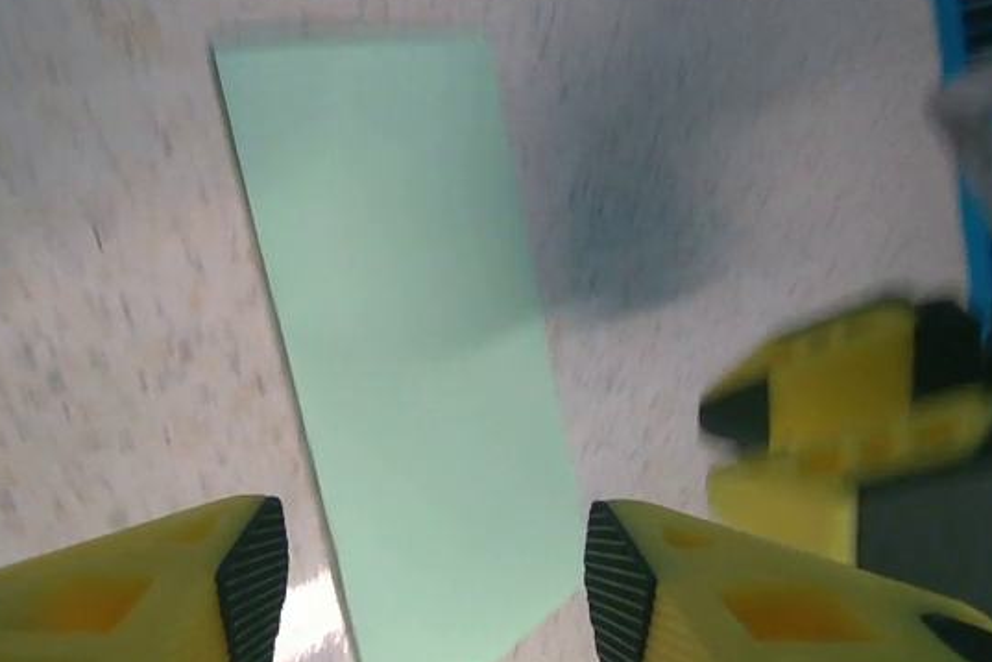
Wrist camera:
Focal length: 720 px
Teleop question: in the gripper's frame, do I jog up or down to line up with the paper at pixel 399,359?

down

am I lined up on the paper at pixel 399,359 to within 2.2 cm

No

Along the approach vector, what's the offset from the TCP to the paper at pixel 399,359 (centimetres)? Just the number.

10.7

